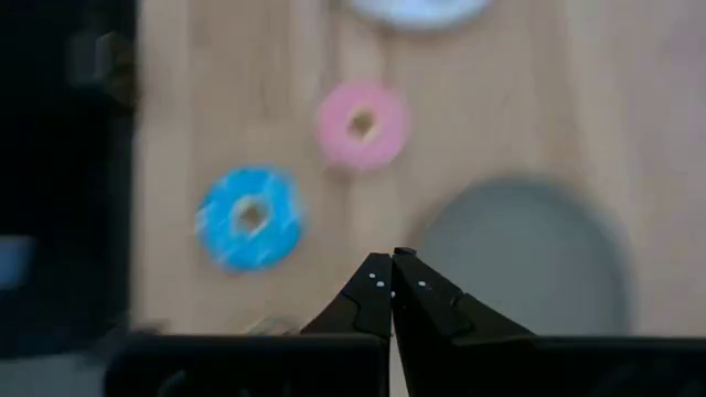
If you stood in front of the camera, facing it, which way, left or right, would you turn your head to look straight at the grey plate @ 515,242?
A. left B. right
A
Horizontally in the camera view, the space between the pink donut @ 364,130 and the tiny blue donut @ 248,216 lies on which side of the tiny blue donut @ 248,216, right or left?
A. left B. right
B
Suppose a hand passes sideways just in front of the lens, blocking the tiny blue donut @ 248,216 later than the pink donut @ 364,130. From which side, right or left, did it enter?
A. right B. left
A
